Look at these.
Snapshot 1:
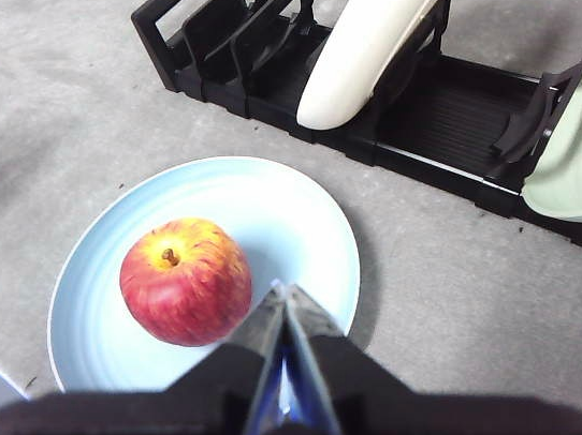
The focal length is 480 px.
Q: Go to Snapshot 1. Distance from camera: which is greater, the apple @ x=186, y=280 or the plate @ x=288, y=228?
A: plate
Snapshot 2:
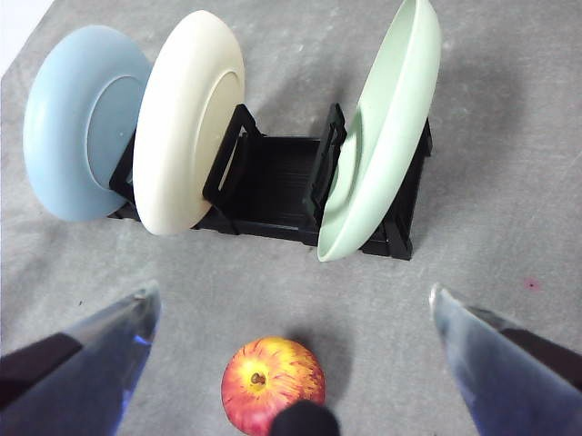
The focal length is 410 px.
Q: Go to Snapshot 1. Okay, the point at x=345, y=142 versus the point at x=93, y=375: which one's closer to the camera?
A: point at x=93, y=375
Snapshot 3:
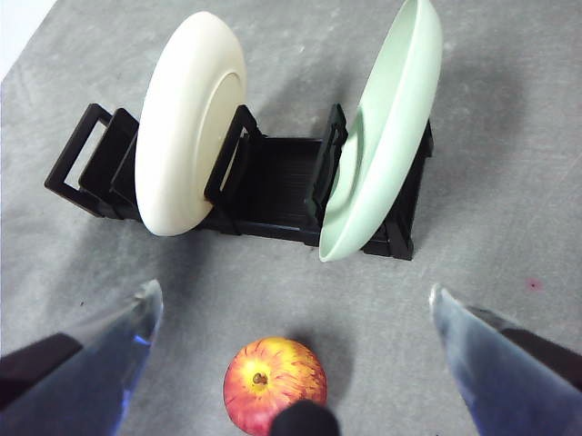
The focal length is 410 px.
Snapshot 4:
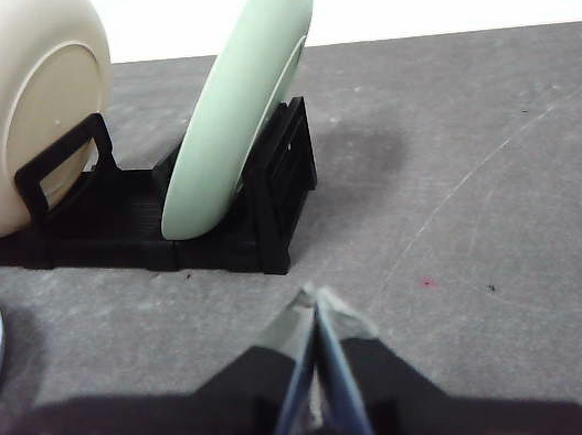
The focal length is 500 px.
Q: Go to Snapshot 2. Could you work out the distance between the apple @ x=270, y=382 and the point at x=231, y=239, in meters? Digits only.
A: 0.177
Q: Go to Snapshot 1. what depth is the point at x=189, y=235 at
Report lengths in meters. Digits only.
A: 0.266
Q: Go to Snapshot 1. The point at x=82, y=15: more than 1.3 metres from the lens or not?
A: nope
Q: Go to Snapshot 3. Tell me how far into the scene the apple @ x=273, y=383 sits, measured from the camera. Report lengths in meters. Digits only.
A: 0.281
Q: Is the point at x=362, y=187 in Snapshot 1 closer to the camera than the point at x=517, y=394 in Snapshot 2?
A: nope
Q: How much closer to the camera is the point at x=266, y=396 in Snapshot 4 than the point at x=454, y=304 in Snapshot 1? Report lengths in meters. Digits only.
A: 0.216
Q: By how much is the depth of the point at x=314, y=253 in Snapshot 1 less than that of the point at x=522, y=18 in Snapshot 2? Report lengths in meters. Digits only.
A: 0.092
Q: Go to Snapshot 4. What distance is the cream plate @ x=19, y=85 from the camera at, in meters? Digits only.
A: 0.309
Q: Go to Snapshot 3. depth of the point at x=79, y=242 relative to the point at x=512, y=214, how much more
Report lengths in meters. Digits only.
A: 0.176
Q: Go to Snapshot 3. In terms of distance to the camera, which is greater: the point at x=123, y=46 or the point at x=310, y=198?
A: point at x=123, y=46
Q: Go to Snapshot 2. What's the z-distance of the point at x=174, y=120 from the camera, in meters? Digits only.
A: 0.284
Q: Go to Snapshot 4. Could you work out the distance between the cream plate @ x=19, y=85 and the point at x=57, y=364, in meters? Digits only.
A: 0.168
